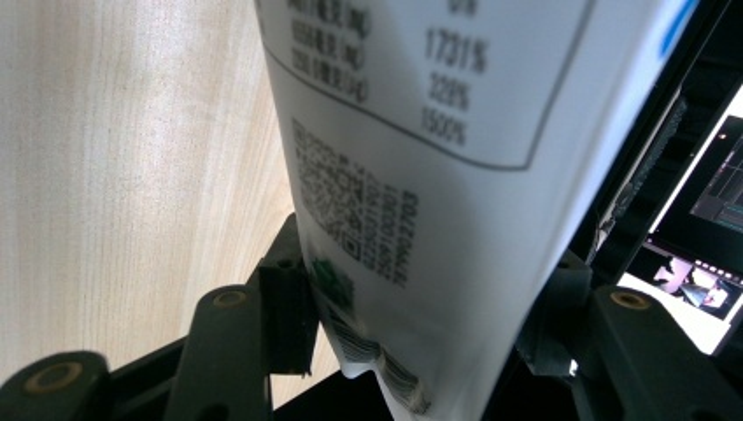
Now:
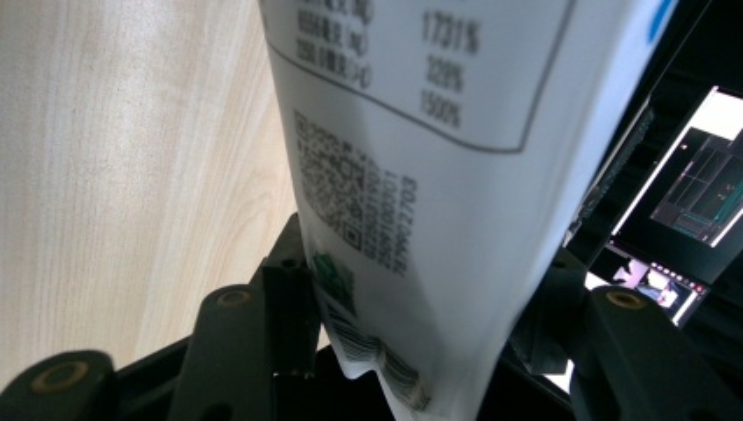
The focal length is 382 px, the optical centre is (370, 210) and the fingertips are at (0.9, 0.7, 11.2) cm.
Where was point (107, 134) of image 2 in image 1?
[141, 151]
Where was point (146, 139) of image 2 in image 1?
[177, 154]
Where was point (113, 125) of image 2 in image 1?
[146, 142]
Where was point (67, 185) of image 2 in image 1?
[105, 202]
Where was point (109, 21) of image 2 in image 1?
[140, 42]
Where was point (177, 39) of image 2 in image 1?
[204, 55]
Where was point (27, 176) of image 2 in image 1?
[68, 195]
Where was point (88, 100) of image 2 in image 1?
[122, 119]
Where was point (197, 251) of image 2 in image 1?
[229, 264]
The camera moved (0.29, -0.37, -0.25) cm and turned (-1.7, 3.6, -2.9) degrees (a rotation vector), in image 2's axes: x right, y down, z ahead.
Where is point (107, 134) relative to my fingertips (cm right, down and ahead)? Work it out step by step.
Same point in image 1: (141, 151)
Lens distortion: small
Without the rotation = (141, 151) rotated by (1.7, -3.6, 2.9) degrees = (109, 124)
Disparity in y = 124 - 134 = -10 px
Pixels from centre = 124 - 210 = -86 px
Depth = (focal length * move down - pixels from centre * move ahead) / disparity = (382 * (-0.37) - (-86) * (-0.25)) / (-10) = (-141.34 - 21.5) / (-10) = -162.84 / (-10) = 16.3 cm
Right of the camera = (x - centre x) * depth / focal length = (107 - 370) * 16.3 / 382 = -11.2 cm
Down from the camera = (y - centre y) * depth / focal length = (134 - 210) * 16.3 / 382 = -3.2 cm
Offset = (right, down, depth) - fingertips = (-11.2, -3.2, 16.3) - (0.9, 0.7, 11.2) = (-12.1, -3.9, 5.1) cm
Would the fingertips close on that exact spot? no
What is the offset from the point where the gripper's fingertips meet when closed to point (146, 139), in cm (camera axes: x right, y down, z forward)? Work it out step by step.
Same point in image 1: (177, 154)
Lens distortion: small, but the parallax is too slight for a reliable depth
Estimated depth ~ 17.6 cm
Right of the camera = (x - centre x) * depth / focal length = (146 - 370) * 17.6 / 382 = -10.3 cm
Down from the camera = (y - centre y) * depth / focal length = (139 - 210) * 17.6 / 382 = -3.3 cm
Offset = (right, down, depth) - fingertips = (-10.3, -3.3, 17.6) - (0.9, 0.7, 11.2) = (-11.2, -4.0, 6.4) cm
Would the fingertips close on that exact spot? no
